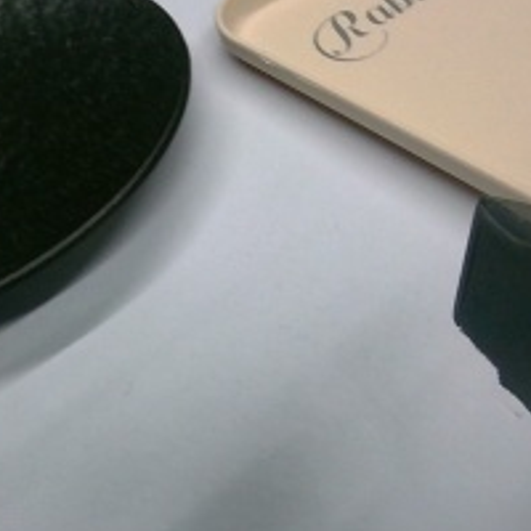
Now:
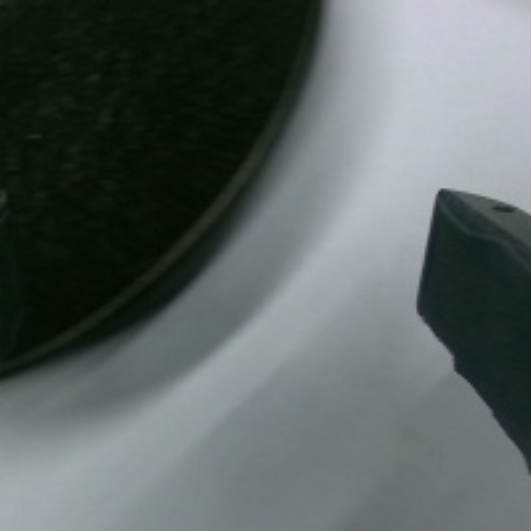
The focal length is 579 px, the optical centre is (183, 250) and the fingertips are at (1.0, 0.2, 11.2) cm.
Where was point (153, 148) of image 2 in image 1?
[37, 191]
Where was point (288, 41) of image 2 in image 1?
[154, 132]
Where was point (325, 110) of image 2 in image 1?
[174, 184]
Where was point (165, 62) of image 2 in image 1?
[60, 132]
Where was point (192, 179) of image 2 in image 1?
[65, 214]
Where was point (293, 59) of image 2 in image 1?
[157, 140]
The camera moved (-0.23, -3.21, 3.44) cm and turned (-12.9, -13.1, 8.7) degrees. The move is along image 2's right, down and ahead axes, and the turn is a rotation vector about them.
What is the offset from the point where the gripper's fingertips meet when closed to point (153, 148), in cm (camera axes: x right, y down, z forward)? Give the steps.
In image 1: (37, 191)
Lens distortion: small
Corrected for the turn = (37, 191) rotated by (12.9, 13.1, -8.7) degrees = (152, 72)
Disparity in y = 72 - 148 = -76 px
Pixels from centre = 72 - 250 = -178 px
Depth = (focal length · move down - pixels from centre · move ahead) / disparity = (579 · (-3.21) - (-178) · 3.44) / (-76) = (-1858.59 - (-612.32)) / (-76) = -1246.27 / (-76) = 16.4 cm
Right of the camera = (x - centre x) · depth / focal length = (153 - 183) · 16.4 / 579 = -0.8 cm
Down from the camera = (y - centre y) · depth / focal length = (148 - 250) · 16.4 / 579 = -2.9 cm
From the fingertips = (right, down, depth) - fingertips = (-0.8, -2.9, 16.4) - (1.0, 0.2, 11.2) = (-1.8, -3.1, 5.2) cm
Would closing now pinch that exact spot? no
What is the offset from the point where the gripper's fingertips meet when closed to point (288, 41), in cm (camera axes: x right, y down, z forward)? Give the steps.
In image 1: (154, 132)
Lens distortion: small
Corrected for the turn = (154, 132) rotated by (12.9, 13.1, -8.7) degrees = (261, -19)
Disparity in y = -19 - 41 = -60 px
Pixels from centre = -19 - 250 = -269 px
Depth = (focal length · move down - pixels from centre · move ahead) / disparity = (579 · (-3.21) - (-269) · 3.44) / (-60) = (-1858.59 - (-925.36)) / (-60) = -933.23 / (-60) = 15.6 cm
Right of the camera = (x - centre x) · depth / focal length = (288 - 183) · 15.6 / 579 = 2.8 cm
Down from the camera = (y - centre y) · depth / focal length = (41 - 250) · 15.6 / 579 = -5.6 cm
From the fingertips = (right, down, depth) - fingertips = (2.8, -5.6, 15.6) - (1.0, 0.2, 11.2) = (1.8, -5.8, 4.4) cm
Would closing now pinch that exact spot? no
